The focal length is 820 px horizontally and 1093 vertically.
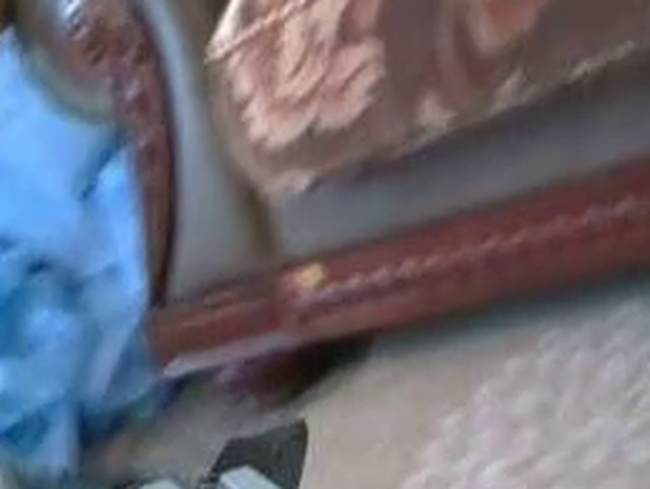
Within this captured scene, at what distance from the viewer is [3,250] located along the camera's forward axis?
4.785 feet

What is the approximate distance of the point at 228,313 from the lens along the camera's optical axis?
1.161 metres

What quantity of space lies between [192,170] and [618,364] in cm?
57.2

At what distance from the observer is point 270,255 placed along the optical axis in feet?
3.657

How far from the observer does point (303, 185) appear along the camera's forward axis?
96.0 centimetres

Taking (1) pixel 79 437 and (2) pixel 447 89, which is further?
(1) pixel 79 437

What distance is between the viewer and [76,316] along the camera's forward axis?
1401 millimetres

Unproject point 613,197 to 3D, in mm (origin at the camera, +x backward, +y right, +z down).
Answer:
(-863, 316, -38)

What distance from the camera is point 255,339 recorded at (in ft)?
3.753

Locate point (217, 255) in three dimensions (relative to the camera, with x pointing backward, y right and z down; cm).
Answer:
(-114.6, -13.9, 1.0)

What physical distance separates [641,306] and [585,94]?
236mm

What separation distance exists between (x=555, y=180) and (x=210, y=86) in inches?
17.25

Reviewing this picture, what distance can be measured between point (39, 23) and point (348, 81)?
47.7cm

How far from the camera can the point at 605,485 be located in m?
0.771

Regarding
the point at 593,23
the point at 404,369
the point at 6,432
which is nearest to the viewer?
the point at 593,23

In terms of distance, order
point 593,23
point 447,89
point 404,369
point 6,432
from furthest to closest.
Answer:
point 6,432 > point 404,369 > point 447,89 > point 593,23

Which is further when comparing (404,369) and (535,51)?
(404,369)

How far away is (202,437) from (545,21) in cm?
74.2

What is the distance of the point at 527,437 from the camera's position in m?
0.884

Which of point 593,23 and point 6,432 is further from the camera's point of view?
point 6,432

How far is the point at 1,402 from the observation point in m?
1.352

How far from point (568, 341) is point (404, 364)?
9.67 inches

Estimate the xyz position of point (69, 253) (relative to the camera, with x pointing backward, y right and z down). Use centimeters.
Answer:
(-150.9, -43.3, 0.8)
